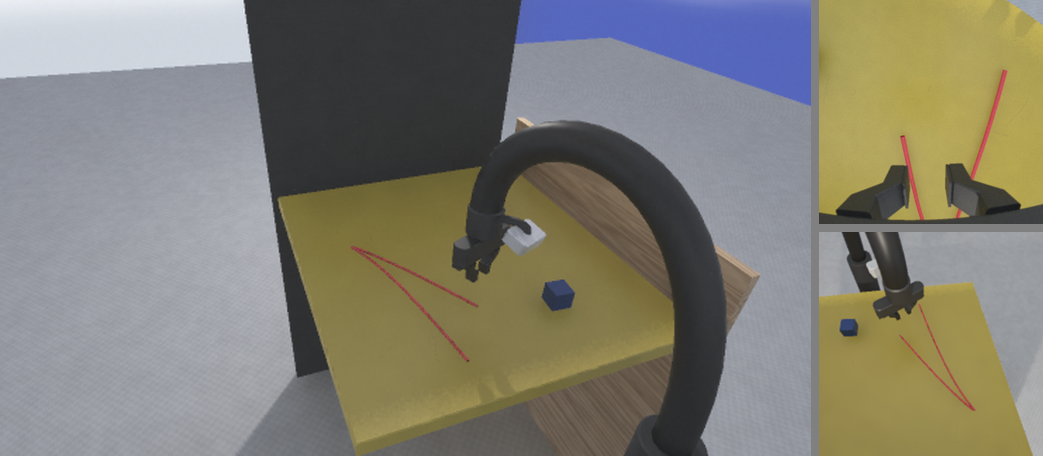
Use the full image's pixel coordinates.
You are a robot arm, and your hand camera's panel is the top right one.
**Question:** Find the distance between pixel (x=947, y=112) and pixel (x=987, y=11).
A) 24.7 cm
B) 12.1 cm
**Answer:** B

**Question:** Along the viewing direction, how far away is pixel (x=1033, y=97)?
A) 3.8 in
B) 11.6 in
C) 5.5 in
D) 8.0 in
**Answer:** D

